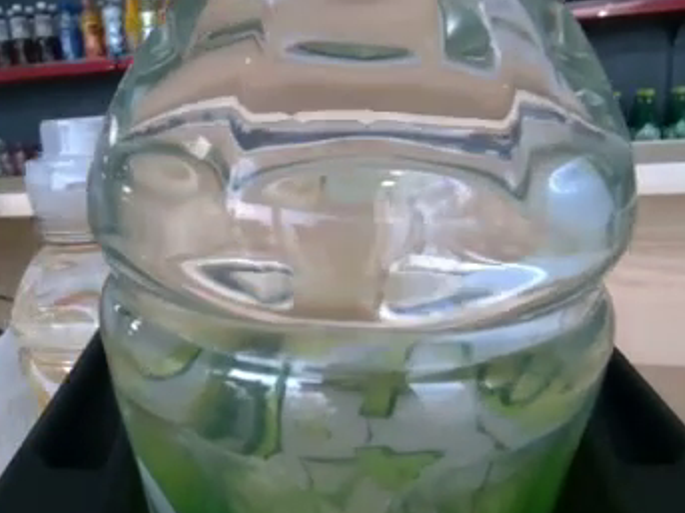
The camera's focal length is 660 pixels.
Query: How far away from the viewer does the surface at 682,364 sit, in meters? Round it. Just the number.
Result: 0.5
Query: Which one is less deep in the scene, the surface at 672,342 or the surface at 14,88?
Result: surface at 672,342
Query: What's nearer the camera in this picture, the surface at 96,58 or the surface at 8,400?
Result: surface at 8,400
